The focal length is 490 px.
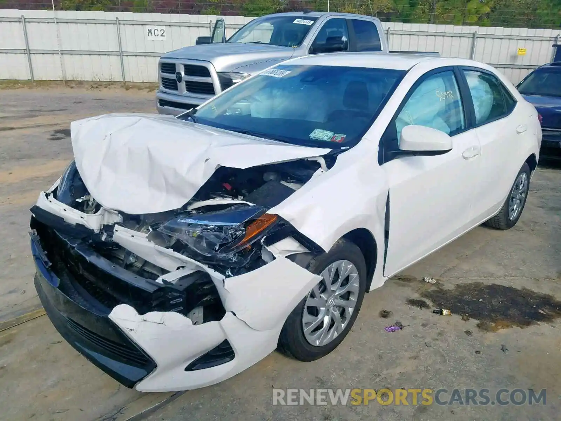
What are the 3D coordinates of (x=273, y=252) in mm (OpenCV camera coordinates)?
(-37, 216, 2520)

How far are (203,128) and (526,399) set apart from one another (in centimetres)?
266

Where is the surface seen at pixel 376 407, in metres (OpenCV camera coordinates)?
(0.53, 1.09, 2.73)

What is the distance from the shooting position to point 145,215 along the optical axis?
9.23 feet

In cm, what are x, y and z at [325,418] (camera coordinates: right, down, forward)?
(24, 112, 265)

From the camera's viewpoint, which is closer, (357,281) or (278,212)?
(278,212)

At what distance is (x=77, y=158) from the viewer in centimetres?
316

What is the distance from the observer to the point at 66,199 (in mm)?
3186

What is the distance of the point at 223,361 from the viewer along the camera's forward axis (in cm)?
252

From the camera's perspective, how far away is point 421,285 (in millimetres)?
4059

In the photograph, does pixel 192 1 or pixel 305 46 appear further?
pixel 192 1

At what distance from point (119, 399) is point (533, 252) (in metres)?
3.92

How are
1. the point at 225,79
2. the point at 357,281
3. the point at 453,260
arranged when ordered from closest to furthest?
the point at 357,281
the point at 453,260
the point at 225,79

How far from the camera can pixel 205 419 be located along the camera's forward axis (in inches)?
103

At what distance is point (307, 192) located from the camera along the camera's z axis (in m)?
2.69

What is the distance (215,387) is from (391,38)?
17359 millimetres

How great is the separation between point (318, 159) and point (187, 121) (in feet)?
4.58

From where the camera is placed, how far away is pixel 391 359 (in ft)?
10.2

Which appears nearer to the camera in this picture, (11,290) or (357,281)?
(357,281)

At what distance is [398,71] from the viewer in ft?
11.9

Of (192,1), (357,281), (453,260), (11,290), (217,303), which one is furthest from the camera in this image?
(192,1)

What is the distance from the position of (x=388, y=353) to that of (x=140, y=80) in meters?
17.1

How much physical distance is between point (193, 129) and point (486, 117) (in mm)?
2567
